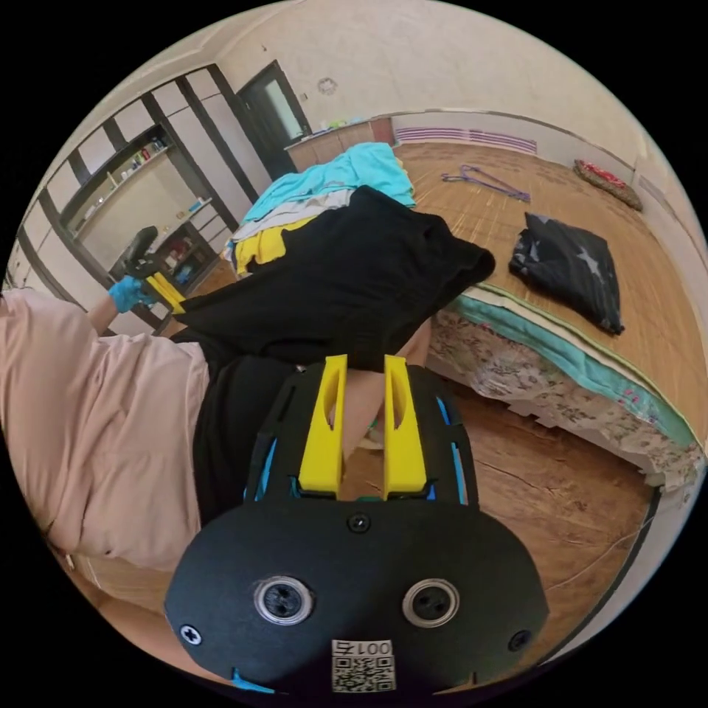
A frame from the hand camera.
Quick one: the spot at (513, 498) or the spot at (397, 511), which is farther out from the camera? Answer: The spot at (513, 498).
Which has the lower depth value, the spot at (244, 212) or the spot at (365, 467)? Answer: The spot at (365, 467).
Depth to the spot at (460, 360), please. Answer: 521mm.
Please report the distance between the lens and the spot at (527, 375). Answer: 352mm.
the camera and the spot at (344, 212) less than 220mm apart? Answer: No.
